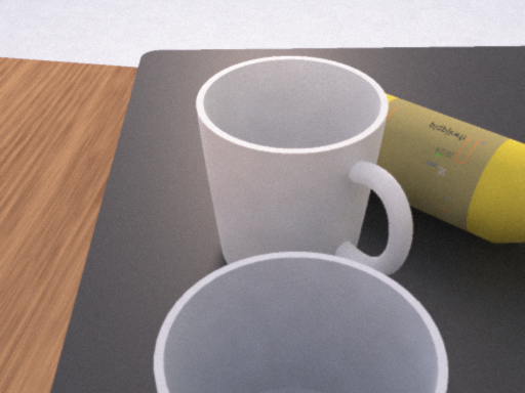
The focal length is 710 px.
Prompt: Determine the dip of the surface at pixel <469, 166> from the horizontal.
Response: 42°.

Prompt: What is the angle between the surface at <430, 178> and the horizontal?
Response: 71°.

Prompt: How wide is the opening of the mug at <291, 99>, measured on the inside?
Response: 8.3 centimetres.

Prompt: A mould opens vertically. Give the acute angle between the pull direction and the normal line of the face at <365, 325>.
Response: 88°.

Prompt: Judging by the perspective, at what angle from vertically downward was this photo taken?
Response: 52°.

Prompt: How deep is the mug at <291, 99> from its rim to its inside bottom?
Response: 8.7 centimetres.

